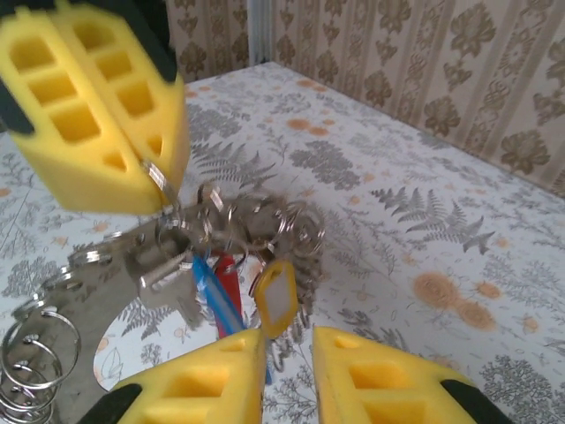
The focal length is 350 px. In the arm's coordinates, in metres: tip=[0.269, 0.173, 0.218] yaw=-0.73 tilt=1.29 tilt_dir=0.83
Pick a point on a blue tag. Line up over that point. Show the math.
Blue tag: at (216, 299)
Going straight down, the gripper lands: below the image
Gap right in the image ≈ -0.023 m
Gap up in the image ≈ 0.018 m
Image right, in the arm's axes = (cos(yaw), sin(yaw)) = (cos(-0.73), sin(-0.73)) = (0.745, -0.667)
Image up, in the arm's axes = (-sin(yaw), cos(yaw)) = (0.667, 0.745)
Move = gap right × image right + gap up × image up = -0.023 × (0.745, -0.667) + 0.018 × (0.667, 0.745) = (-0.005, 0.029) m
New position = tip + move = (0.269, 0.173) + (-0.005, 0.029) = (0.264, 0.202) m
Distance to move = √((-0.005)² + 0.029²) = 0.029 m
Lined up before moving (within 0.02 m)? 0.029 ≥ 0.02, so no
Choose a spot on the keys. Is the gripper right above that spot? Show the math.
Keys: at (163, 278)
Going straight down, the gripper lands: below the image
Gap right in the image ≈ -0.040 m
Gap up in the image ≈ 0.024 m
Image right, in the arm's axes = (cos(yaw), sin(yaw)) = (cos(-0.73), sin(-0.73)) = (0.745, -0.667)
Image up, in the arm's axes = (-sin(yaw), cos(yaw)) = (0.667, 0.745)
Move = gap right × image right + gap up × image up = -0.040 × (0.745, -0.667) + 0.024 × (0.667, 0.745) = (-0.014, 0.045) m
New position = tip + move = (0.269, 0.173) + (-0.014, 0.045) = (0.255, 0.218) m
Distance to move = √((-0.014)² + 0.045²) = 0.047 m
Lined up (within 0.02 m)? 0.047 ≥ 0.02, so no
